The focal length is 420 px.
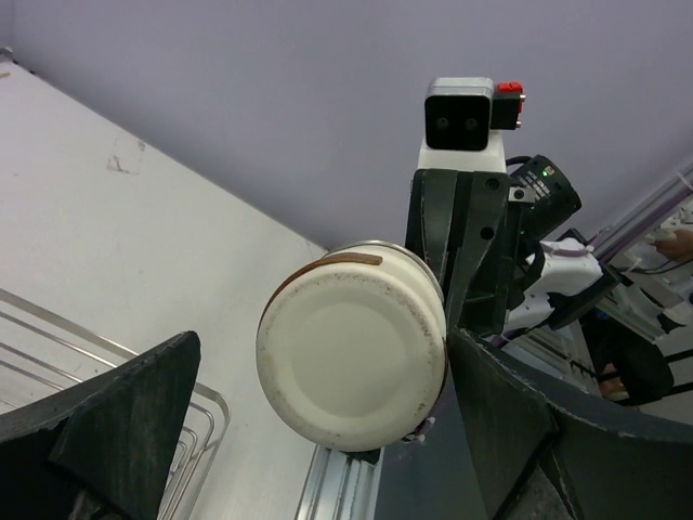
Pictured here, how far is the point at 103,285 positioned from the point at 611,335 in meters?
1.534

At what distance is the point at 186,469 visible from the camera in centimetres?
42.1

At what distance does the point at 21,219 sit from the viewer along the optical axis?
1.677ft

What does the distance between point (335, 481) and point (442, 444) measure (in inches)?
7.55

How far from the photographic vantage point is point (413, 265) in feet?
0.553

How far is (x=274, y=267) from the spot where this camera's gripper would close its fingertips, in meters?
0.548

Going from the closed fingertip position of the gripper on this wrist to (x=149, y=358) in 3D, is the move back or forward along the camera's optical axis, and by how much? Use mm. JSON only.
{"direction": "back", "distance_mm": 35}

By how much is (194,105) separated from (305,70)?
21.3 centimetres

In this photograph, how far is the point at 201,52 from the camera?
2.212ft

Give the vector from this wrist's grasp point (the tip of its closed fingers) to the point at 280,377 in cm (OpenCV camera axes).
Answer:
(-1.6, 1.4, -0.7)

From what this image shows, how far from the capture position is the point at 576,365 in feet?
3.097

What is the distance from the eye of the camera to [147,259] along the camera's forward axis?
0.568 metres

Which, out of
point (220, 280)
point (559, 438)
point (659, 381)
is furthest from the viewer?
point (659, 381)

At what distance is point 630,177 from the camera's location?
65.2 centimetres

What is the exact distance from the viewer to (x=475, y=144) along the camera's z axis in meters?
0.274

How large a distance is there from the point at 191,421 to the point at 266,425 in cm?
8.7

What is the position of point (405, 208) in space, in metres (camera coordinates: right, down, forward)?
(0.094, -0.099, 0.761)

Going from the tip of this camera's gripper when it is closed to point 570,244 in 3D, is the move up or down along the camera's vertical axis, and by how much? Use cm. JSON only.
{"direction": "up", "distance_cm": 4.9}

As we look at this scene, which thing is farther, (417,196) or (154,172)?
(154,172)

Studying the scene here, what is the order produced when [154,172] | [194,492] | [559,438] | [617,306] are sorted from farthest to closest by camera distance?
[617,306]
[154,172]
[194,492]
[559,438]

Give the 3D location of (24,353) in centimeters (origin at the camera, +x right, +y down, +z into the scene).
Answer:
(-32.9, 9.0, 41.8)

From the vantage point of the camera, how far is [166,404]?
118 millimetres

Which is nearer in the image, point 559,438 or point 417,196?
point 559,438

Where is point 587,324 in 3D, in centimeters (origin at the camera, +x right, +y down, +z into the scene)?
(79.1, 20.6, 141.5)

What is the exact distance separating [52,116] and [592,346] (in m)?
1.622

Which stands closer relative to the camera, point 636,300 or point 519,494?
point 519,494

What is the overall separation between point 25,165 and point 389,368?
2.131 ft
